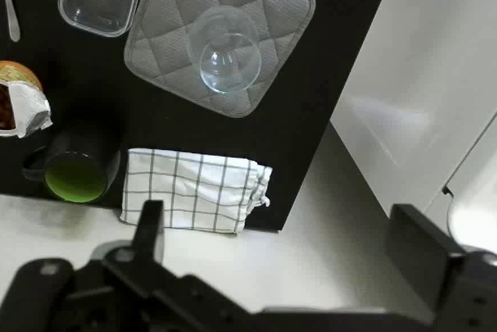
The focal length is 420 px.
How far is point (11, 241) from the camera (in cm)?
63.9
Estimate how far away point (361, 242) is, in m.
0.776
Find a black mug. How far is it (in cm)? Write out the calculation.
Location: (72, 165)
Opposite edges: (54, 195), (99, 120)
Span in the image = √((99 - 54)² + (195 - 120)²) = 87 px
True span ≈ 12.2 cm
Distance from the camera = focal length · true span / span in the image = 420 · 12.2 / 87 = 58.9 cm
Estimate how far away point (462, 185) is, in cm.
52.4
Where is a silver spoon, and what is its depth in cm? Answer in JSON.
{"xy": [15, 33], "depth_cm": 54.7}
